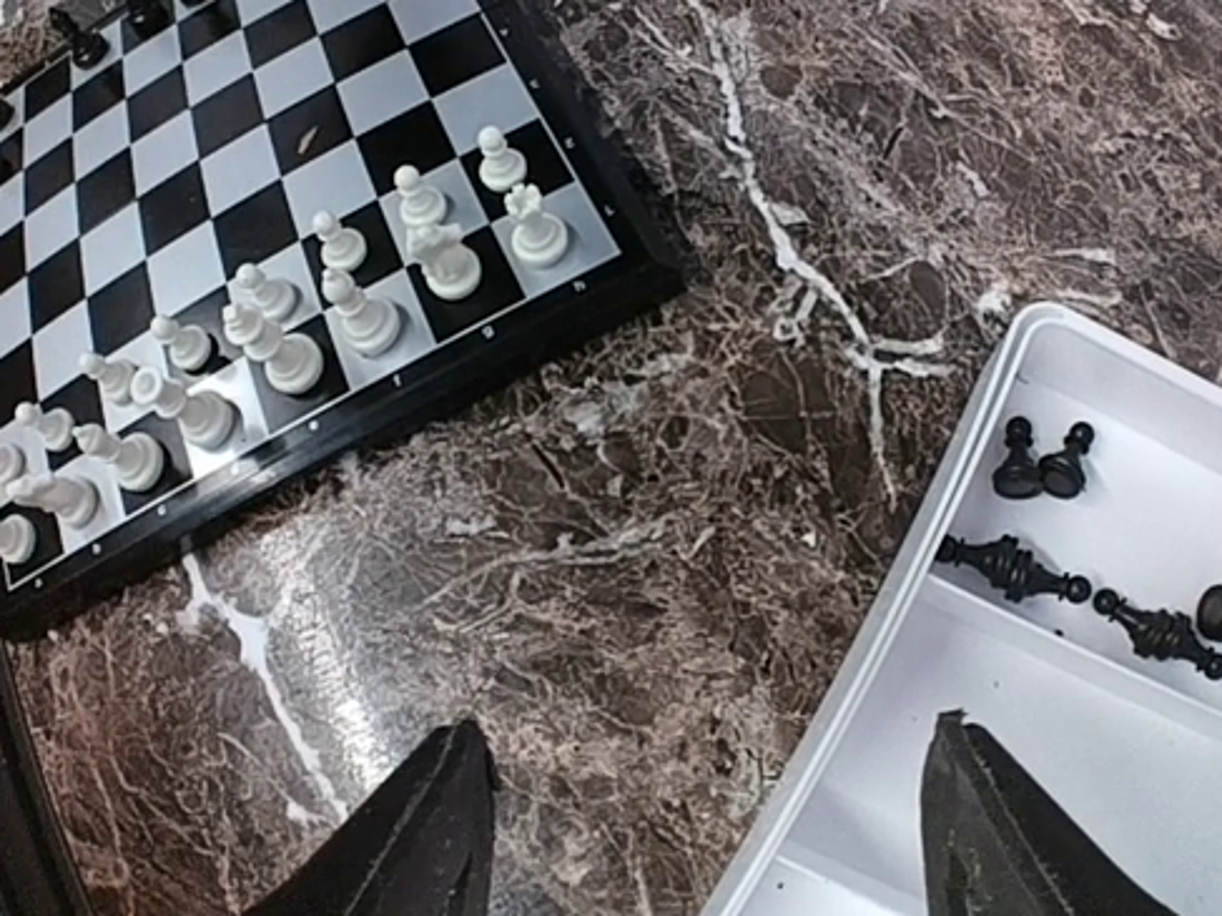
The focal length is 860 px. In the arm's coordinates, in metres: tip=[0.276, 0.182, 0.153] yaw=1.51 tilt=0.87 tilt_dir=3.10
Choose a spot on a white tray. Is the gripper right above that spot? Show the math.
White tray: pixel (1210, 786)
Spot straight below the gripper: (720, 730)
Gap right in the picture ≈ 0.147 m
Gap up in the picture ≈ -0.030 m
Picture right, in the arm's axes = (cos(yaw), sin(yaw)) = (cos(1.51), sin(1.51)) = (0.061, 0.998)
Picture up, in the arm's axes = (-sin(yaw), cos(yaw)) = (-0.998, 0.061)
Move = gap right × picture right + gap up × picture up = 0.147 × (0.061, 0.998) + (-0.030) × (-0.998, 0.061) = (0.039, 0.145) m
Goal = tip + move = (0.276, 0.182) + (0.039, 0.145) = (0.315, 0.327) m
Length of the move = √(0.039² + 0.145²) = 0.150 m
Lined up (within 0.02 m)? 0.150 ≥ 0.02, so no
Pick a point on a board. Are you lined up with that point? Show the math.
Board: pixel (352, 51)
Spot straight below the gripper: (720, 730)
Gap right in the picture ≈ -0.144 m
Gap up in the picture ≈ 0.240 m
Picture right, in the arm's axes = (cos(yaw), sin(yaw)) = (cos(1.51), sin(1.51)) = (0.061, 0.998)
Picture up, in the arm's axes = (-sin(yaw), cos(yaw)) = (-0.998, 0.061)
Move = gap right × picture right + gap up × picture up = -0.144 × (0.061, 0.998) + 0.240 × (-0.998, 0.061) = (-0.248, -0.129) m
Goal = tip + move = (0.276, 0.182) + (-0.248, -0.129) = (0.028, 0.053) m
Length of the move = √((-0.248)² + (-0.129)²) = 0.280 m
Lined up (within 0.02 m)? 0.280 ≥ 0.02, so no
